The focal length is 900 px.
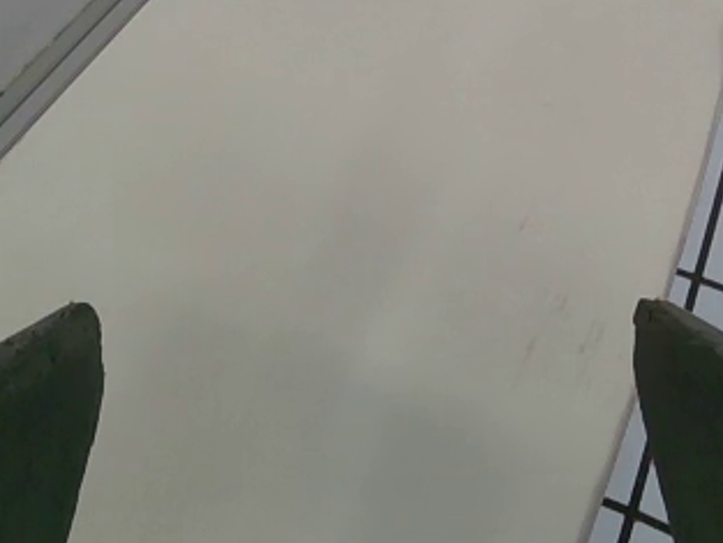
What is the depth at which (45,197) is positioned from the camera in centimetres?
31.5

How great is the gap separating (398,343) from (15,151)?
0.160 m

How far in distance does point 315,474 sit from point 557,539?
6.9 cm

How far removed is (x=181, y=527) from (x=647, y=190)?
0.617 feet

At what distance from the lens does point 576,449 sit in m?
0.260

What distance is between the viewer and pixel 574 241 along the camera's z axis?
0.982 ft

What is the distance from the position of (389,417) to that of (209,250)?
8.4 centimetres

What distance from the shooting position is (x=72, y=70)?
0.354 metres

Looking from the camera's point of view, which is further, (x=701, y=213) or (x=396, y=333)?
(x=701, y=213)

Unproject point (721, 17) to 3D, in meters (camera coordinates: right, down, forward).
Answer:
(0.147, -0.104, 0.358)

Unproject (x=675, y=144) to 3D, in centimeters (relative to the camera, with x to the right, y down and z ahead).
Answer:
(11.4, -4.6, 32.1)

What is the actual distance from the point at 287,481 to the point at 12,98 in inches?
8.82

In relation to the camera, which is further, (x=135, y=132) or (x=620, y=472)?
(x=135, y=132)

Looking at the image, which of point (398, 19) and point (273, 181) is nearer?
point (273, 181)

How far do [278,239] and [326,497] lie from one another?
90 mm

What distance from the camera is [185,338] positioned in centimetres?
28.3

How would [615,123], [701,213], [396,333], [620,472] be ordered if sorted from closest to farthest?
[620,472]
[396,333]
[701,213]
[615,123]

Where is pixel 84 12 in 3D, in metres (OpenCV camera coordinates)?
(-0.129, -0.121, 0.415)

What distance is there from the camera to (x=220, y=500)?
25.5 cm

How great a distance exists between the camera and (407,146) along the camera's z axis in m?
0.324

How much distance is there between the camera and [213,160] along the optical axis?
12.69 inches

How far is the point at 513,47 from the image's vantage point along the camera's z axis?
350mm

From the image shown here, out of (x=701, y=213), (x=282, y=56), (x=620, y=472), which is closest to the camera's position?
(x=620, y=472)
